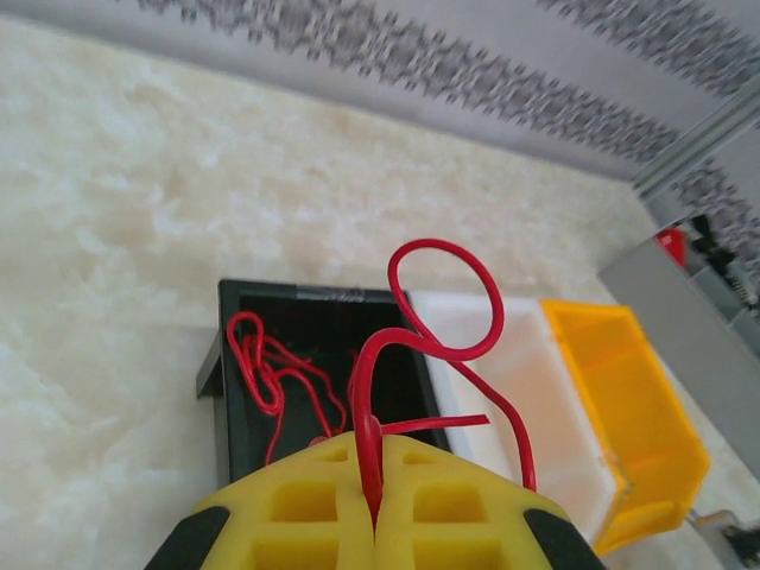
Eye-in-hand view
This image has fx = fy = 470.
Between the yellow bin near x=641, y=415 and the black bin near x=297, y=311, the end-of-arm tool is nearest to the black bin.
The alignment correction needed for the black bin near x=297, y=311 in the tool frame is 4.6 cm to the left and 6.1 cm down.
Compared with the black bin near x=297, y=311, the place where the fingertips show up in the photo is lower.
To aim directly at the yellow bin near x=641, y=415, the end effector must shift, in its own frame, down.
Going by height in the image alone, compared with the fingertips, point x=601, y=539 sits lower.
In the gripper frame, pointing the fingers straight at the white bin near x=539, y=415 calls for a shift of 12.0 cm to the right and 16.0 cm down.
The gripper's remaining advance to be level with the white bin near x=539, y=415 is 19.7 cm.
